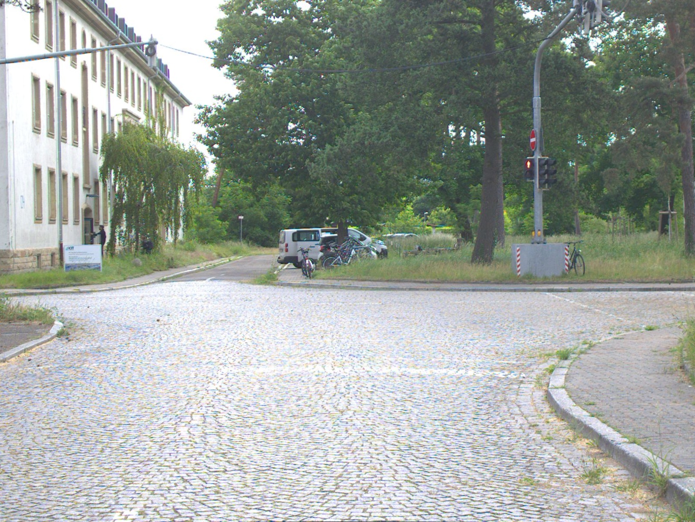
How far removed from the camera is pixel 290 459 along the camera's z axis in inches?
401

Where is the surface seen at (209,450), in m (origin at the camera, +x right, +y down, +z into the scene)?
(-0.97, 1.32, 10.51)

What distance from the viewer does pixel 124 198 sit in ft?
252

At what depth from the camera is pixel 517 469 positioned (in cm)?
981

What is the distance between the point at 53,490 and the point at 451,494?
2404mm

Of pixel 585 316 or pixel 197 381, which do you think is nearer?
pixel 197 381

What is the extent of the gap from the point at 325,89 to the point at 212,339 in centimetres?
3829

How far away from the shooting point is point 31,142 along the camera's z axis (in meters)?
54.1

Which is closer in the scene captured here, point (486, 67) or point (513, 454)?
point (513, 454)

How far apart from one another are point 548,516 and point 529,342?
12502 millimetres

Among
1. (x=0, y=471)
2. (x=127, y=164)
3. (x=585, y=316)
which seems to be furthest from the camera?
(x=127, y=164)

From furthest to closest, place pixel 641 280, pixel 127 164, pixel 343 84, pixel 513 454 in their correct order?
pixel 127 164, pixel 343 84, pixel 641 280, pixel 513 454

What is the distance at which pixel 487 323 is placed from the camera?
2444 cm

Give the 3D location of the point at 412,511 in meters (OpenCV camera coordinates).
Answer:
(0.36, 1.39, 8.31)

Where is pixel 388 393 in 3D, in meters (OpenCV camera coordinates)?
(0.39, 1.26, 14.34)

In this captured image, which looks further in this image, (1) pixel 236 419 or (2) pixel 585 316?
(2) pixel 585 316

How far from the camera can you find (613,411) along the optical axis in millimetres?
12241

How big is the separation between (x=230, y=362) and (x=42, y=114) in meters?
40.5

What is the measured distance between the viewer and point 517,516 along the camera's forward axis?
8.13 m

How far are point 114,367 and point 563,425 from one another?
7080 mm

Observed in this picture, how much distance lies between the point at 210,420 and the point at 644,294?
2282cm

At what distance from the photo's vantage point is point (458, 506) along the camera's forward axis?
332 inches

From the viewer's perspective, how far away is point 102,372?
56.0 feet
